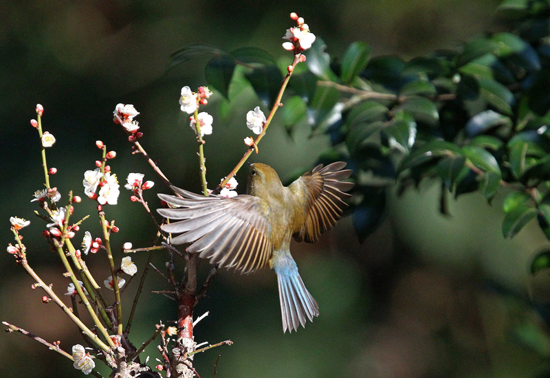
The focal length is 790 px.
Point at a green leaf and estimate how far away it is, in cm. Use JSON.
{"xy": [428, 153], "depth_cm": 77.2}
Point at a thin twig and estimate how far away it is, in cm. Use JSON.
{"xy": [210, 347], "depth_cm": 52.9}
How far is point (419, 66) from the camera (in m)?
0.84
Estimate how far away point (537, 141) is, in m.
0.77
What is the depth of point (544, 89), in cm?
79.7
